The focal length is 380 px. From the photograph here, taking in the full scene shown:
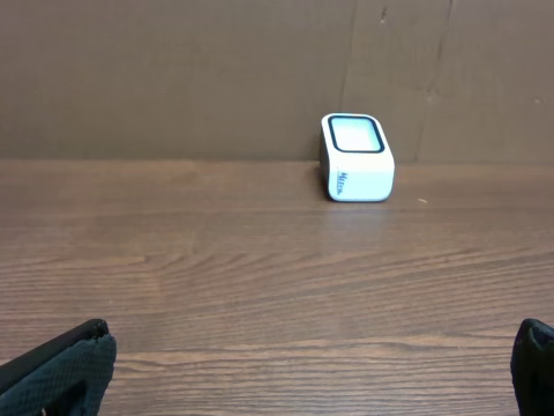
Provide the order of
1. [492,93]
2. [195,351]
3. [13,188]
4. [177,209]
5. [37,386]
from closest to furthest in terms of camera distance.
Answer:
1. [37,386]
2. [195,351]
3. [177,209]
4. [13,188]
5. [492,93]

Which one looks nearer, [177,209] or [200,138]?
[177,209]

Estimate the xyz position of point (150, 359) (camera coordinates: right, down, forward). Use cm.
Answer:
(-9.5, 11.5, 28.6)

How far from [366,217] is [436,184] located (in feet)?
0.56

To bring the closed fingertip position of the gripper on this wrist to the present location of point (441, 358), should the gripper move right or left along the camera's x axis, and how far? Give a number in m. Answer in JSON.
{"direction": "right", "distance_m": 0.128}

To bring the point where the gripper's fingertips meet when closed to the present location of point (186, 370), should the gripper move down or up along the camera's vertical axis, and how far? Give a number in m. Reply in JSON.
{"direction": "down", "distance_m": 0.086}

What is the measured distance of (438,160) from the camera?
0.65 m

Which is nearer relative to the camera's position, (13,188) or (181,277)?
(181,277)

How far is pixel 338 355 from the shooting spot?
0.29 m

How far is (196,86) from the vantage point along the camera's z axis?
570mm

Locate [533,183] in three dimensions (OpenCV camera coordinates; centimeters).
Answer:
(42.0, -4.1, 58.8)

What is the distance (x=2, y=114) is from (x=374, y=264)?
0.58 m

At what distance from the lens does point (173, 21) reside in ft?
1.73

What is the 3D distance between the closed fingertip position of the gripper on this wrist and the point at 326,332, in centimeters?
23.4

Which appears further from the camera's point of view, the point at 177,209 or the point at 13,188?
the point at 13,188

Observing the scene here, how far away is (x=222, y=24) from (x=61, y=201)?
31.9 cm

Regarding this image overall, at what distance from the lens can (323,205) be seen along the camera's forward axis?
499 millimetres

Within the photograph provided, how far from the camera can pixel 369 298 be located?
1.149 feet

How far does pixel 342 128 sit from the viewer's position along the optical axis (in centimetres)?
52.9

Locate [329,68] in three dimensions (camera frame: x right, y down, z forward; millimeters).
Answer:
(80, -211, 566)

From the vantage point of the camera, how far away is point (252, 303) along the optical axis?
0.34 m

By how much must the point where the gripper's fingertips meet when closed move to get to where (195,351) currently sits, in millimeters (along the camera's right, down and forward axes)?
(-67, 78, 199)

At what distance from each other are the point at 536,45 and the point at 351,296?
521mm

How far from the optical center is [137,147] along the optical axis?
61.3 cm

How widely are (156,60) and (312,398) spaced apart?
0.49 meters

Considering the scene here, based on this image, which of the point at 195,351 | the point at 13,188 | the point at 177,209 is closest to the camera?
the point at 195,351

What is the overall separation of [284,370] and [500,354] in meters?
0.22
